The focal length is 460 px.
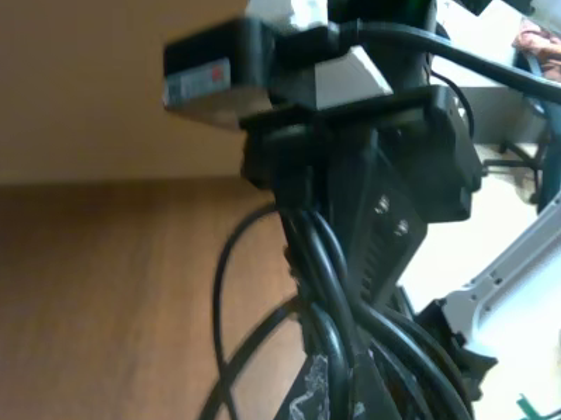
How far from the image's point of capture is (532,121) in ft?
9.495

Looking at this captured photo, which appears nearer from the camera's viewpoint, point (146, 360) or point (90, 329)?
point (146, 360)

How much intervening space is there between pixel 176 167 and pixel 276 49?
0.809 metres

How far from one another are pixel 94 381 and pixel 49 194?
17.01 inches

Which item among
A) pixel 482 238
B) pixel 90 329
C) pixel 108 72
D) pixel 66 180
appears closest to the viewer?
pixel 90 329

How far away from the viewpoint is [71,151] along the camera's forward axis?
889mm

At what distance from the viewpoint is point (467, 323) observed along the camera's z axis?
0.408 meters

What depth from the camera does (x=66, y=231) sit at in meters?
0.807

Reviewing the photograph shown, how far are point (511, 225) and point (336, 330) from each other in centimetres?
241.5

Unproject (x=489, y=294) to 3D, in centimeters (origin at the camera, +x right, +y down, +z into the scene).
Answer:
(19.3, 7.8, 39.7)

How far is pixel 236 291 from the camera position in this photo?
27.63 inches

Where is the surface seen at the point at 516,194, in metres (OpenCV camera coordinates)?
(1.374, -0.092, 2.491)

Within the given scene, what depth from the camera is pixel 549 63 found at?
2.158 m

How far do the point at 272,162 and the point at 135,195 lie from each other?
2.417 feet

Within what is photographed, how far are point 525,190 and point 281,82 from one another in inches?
109.88

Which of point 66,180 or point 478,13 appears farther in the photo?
point 66,180

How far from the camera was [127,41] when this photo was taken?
2.564 ft

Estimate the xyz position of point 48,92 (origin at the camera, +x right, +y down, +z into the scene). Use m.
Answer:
(-0.380, -0.196, 0.823)

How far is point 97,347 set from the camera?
0.621 m

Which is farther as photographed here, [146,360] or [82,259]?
[82,259]

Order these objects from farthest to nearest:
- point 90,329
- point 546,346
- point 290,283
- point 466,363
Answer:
point 546,346, point 290,283, point 90,329, point 466,363

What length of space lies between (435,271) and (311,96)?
1938 millimetres

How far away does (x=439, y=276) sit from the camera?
1935 millimetres
